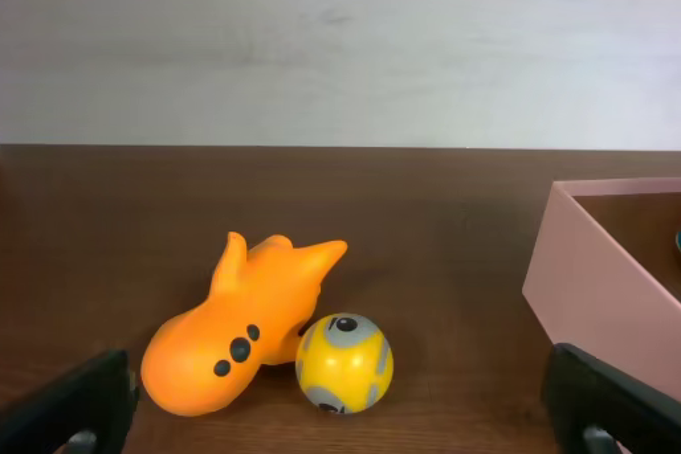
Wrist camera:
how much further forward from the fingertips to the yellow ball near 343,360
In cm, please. 10.5 centimetres
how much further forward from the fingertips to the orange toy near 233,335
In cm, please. 12.2 centimetres
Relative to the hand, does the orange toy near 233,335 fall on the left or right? Left
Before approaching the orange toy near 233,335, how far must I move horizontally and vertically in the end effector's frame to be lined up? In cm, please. Left by 6.3 centimetres and down by 9.9 centimetres
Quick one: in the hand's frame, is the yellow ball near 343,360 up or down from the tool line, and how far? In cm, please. Down by 10.2 centimetres
